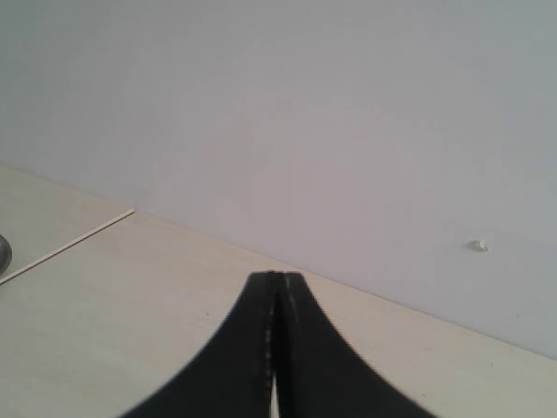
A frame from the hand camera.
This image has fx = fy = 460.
Check which of the surface at <309, 14> and the surface at <394, 260> is farther from the camera. Reply in plain English.
Ranking the surface at <309, 14> and the surface at <394, 260> by depth, the farther comes out as the surface at <394, 260>.
Give the pixel coordinates of the wall.
<352, 119>
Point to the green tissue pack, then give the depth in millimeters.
I can't see the green tissue pack here.
Find a thin pale strip. Give the pixel, then the depth in millimeters.
<62, 248>, 569 mm
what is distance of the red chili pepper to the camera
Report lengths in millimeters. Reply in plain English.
This photo doesn't show any red chili pepper.
